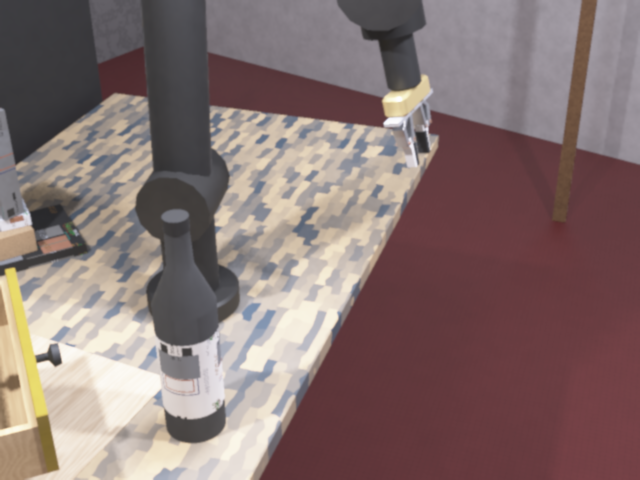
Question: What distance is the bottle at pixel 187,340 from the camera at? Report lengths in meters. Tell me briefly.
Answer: 1.08 m or so.

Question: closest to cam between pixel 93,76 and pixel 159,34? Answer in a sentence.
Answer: It looks like pixel 159,34 is nearer.

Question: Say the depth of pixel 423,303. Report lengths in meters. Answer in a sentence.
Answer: The camera is 3.00 m from pixel 423,303.

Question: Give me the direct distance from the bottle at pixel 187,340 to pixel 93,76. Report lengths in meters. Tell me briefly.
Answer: Straight line: 1.20 m.

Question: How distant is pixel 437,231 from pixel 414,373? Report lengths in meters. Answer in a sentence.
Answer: It's about 0.81 m.

